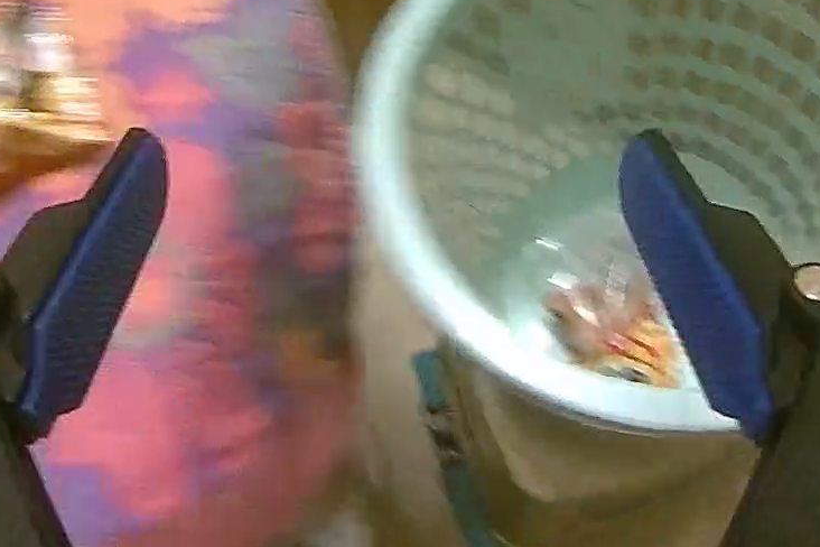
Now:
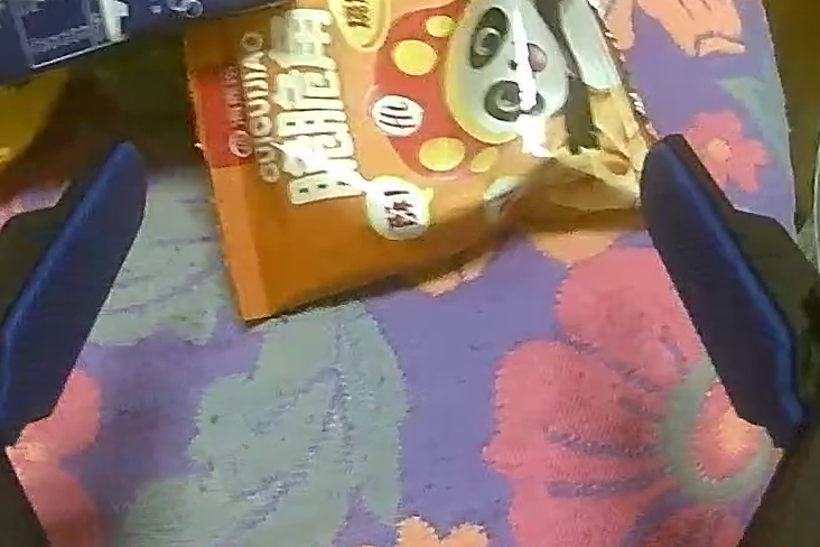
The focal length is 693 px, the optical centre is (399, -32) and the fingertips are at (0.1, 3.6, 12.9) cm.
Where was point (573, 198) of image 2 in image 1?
[40, 148]
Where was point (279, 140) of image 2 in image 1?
out of view
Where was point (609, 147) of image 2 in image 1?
[51, 109]
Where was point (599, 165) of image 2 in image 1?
[46, 122]
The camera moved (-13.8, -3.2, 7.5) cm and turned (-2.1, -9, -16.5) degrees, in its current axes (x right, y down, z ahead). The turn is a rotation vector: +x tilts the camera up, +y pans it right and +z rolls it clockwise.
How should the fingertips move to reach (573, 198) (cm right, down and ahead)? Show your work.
In image 1: (40, 148)
Lens distortion: too large to triangulate
Depth ≈ 14.8 cm
Right of the camera ≈ 4.0 cm
Down from the camera ≈ 5.2 cm
Offset = (right, down, depth) - fingertips = (4.0, 5.2, 14.8) - (0.1, 3.6, 12.9) = (3.9, 1.6, 1.9) cm
Would the fingertips close on that exact spot? no
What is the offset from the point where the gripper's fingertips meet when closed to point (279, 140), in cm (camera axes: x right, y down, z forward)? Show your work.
In image 1: out of view, so can't triangulate
Depth ≈ 14.7 cm
Right of the camera ≈ -2.6 cm
Down from the camera ≈ 3.8 cm
Offset = (right, down, depth) - fingertips = (-2.6, 3.8, 14.7) - (0.1, 3.6, 12.9) = (-2.7, 0.2, 1.8) cm
Would the fingertips close on that exact spot? no
